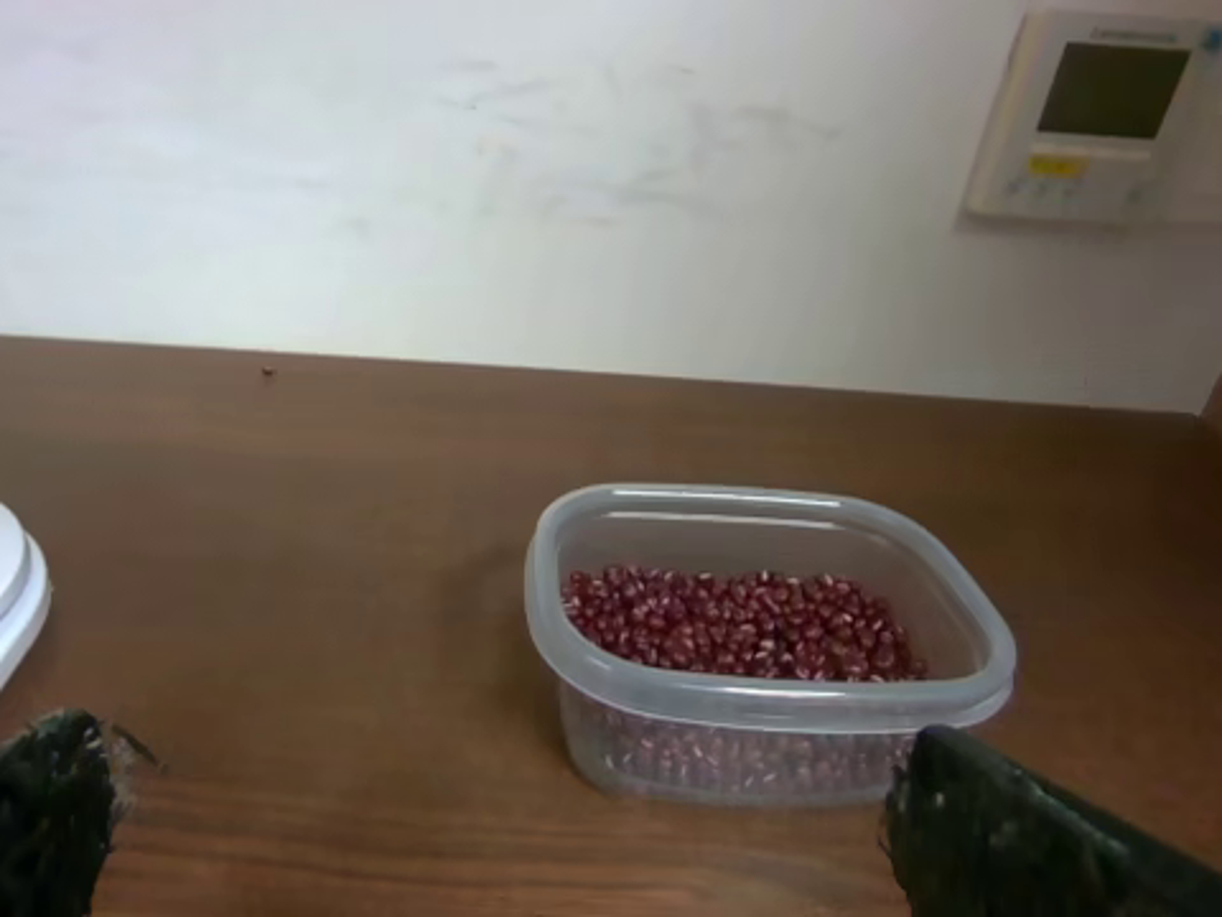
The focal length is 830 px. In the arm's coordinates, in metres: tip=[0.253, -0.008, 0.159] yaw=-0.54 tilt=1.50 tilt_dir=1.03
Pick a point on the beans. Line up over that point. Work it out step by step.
Beans: pixel (739, 620)
Going straight down, the gripper lands: below the image
Error right in the image: about 0.094 m
Error up in the image: about 0.185 m
Image right, in the arm's axes = (cos(yaw), sin(yaw)) = (cos(-0.54), sin(-0.54)) = (0.858, -0.514)
Image up, in the arm's axes = (-sin(yaw), cos(yaw)) = (0.514, 0.858)
Move = error right * image right + error up * image up = 0.094 * (0.858, -0.514) + 0.185 * (0.514, 0.858) = (0.176, 0.110) m
New position = tip + move = (0.253, -0.008) + (0.176, 0.110) = (0.429, 0.102) m
Distance to move = sqrt(0.176^2 + 0.110^2) = 0.208 m
Lined up to begin with (within 0.02 m)? 0.208 >= 0.02, so no
